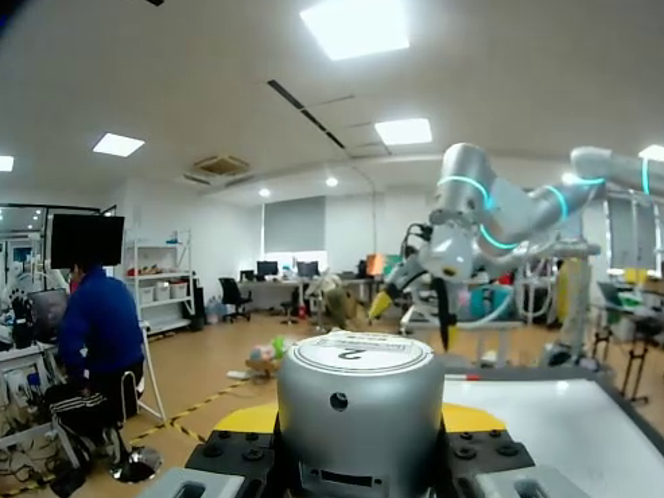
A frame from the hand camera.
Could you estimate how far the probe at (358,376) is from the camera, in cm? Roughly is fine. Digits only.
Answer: 6
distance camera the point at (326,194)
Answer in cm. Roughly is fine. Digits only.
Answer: 559
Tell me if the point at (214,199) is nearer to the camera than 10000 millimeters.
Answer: Yes.
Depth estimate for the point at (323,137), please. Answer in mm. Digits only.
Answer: 3429
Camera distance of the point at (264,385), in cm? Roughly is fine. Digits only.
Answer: 230
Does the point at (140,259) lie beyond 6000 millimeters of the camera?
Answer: No.
